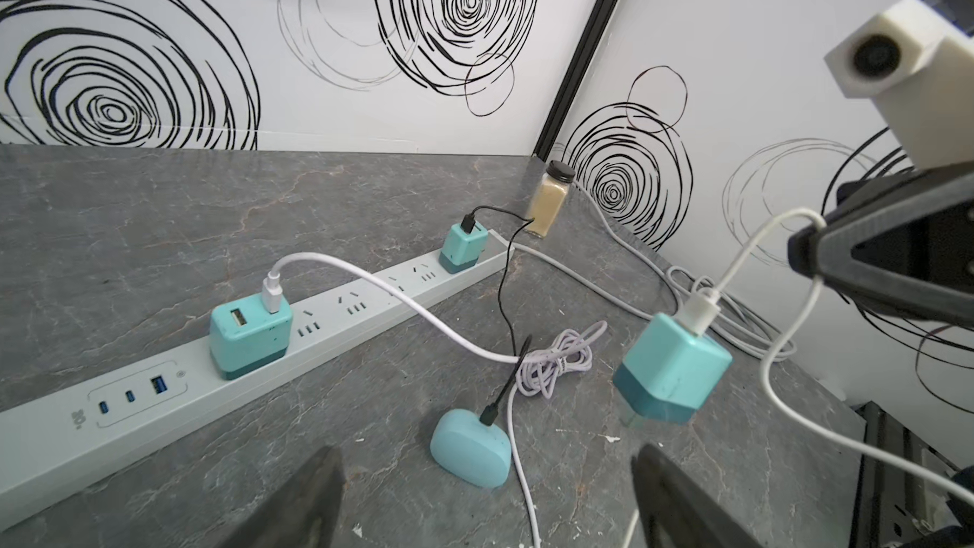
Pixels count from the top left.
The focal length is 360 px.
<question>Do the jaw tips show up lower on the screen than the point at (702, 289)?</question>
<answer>Yes</answer>
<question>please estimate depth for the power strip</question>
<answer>18.5 centimetres</answer>
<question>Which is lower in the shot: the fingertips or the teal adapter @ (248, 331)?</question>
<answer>The fingertips</answer>
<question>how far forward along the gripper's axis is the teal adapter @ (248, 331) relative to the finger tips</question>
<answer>10.9 centimetres</answer>
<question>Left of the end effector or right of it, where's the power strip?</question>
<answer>Left</answer>
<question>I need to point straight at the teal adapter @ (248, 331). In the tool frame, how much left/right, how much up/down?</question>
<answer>14.0 centimetres to the left; 5.0 centimetres down</answer>
